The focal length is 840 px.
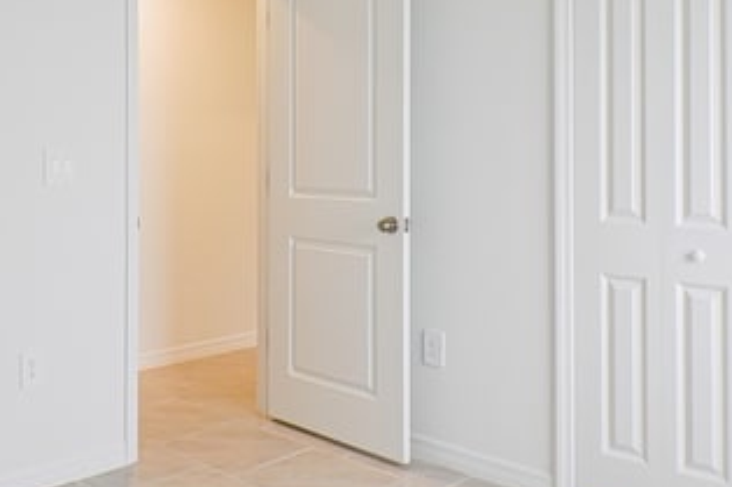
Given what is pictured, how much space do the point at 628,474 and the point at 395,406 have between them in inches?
32.8

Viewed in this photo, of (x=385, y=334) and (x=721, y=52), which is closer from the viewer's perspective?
(x=721, y=52)

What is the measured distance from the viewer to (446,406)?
3479 mm

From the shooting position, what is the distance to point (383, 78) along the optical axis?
3.34m

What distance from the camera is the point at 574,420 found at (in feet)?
10.4

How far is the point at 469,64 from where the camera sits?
129 inches

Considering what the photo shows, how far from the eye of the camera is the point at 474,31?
128 inches

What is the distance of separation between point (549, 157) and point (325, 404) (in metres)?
1.40

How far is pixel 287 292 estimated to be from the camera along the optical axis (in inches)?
149

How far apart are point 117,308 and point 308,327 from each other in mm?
873

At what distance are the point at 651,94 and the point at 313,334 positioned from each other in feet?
5.42

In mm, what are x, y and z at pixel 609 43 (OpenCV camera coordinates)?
(808, -685, 2971)

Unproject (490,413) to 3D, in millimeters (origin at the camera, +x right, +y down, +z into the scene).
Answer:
(444, 625, 3359)

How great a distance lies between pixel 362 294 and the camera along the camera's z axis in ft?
11.5

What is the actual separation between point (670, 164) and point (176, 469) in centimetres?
208

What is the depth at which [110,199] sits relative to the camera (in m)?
3.14

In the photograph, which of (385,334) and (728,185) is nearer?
(728,185)

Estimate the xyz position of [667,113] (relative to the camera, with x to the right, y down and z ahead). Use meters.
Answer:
(0.95, -0.43, 2.89)

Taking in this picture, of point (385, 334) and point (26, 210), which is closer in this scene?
point (26, 210)

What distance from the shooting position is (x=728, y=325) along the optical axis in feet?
9.40

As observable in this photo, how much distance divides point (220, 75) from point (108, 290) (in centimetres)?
221
